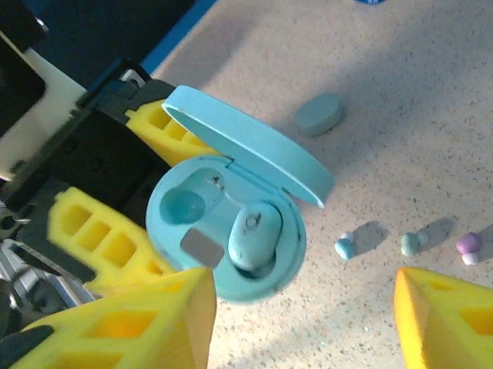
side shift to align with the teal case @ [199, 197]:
left by 3.7 centimetres
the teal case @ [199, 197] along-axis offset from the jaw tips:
4.3 centimetres
